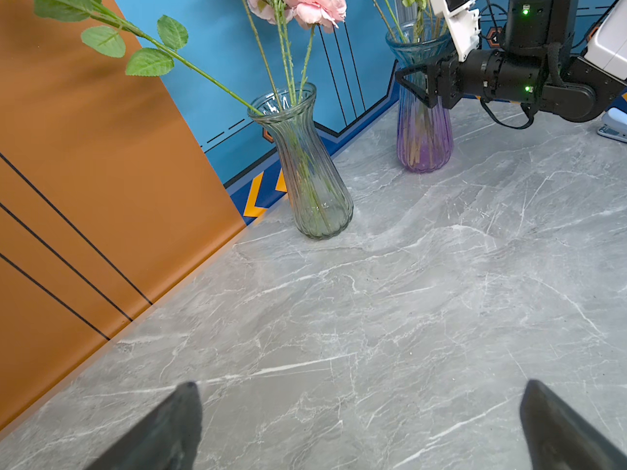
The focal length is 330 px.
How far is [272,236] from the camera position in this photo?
24.10 inches

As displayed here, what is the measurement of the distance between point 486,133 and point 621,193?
26.0 centimetres

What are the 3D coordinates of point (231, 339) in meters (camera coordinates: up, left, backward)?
(-0.132, 0.107, -0.483)

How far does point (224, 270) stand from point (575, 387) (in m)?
0.505

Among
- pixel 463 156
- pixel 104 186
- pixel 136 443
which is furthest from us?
pixel 463 156

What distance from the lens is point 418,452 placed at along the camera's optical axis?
31.0cm

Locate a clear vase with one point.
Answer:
[316, 179]

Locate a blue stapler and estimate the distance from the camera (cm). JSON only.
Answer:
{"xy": [620, 127], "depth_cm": 45.9}

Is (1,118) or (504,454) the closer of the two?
(504,454)

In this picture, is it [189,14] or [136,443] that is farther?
[189,14]

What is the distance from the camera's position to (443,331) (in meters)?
0.376

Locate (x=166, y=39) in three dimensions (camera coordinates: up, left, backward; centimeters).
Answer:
(22.3, 17.4, -41.5)

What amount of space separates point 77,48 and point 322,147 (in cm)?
32.8

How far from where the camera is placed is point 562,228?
40.3 centimetres

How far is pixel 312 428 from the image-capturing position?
1.188 feet

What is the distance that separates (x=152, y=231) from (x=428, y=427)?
495mm

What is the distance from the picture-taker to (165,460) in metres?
0.083

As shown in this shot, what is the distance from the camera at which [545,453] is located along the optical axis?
0.081m

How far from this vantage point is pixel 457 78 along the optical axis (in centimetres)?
42.4
